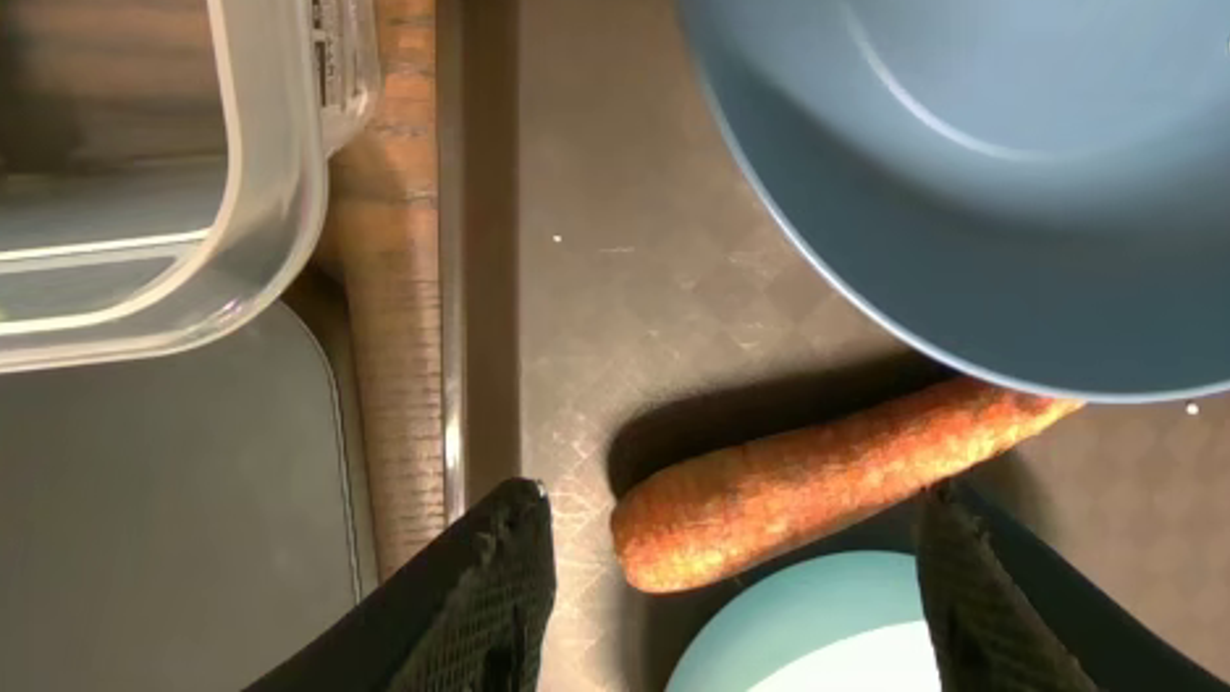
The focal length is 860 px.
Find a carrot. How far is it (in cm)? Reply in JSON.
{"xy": [740, 504], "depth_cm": 18.4}
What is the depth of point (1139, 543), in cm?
24.0
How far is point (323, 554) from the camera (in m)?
0.195
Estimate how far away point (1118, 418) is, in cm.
23.0
